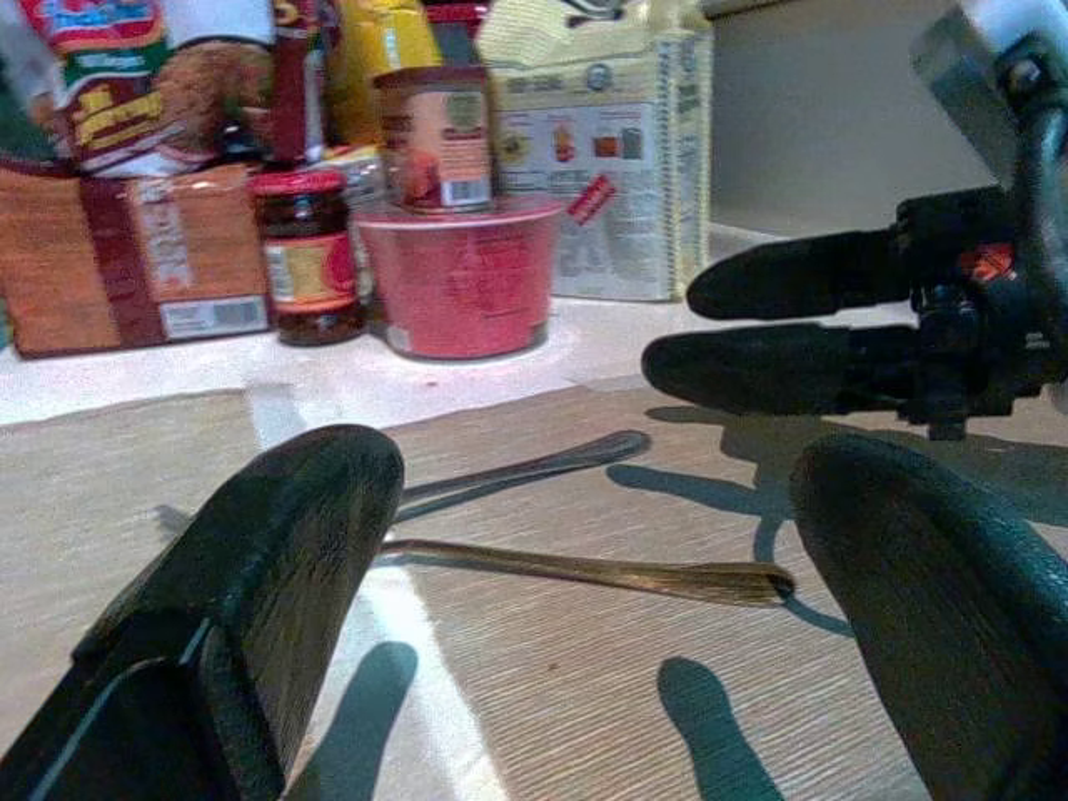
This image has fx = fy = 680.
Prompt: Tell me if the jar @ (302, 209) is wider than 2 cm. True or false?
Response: true

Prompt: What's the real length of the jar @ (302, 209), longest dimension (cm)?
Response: 10.4 cm

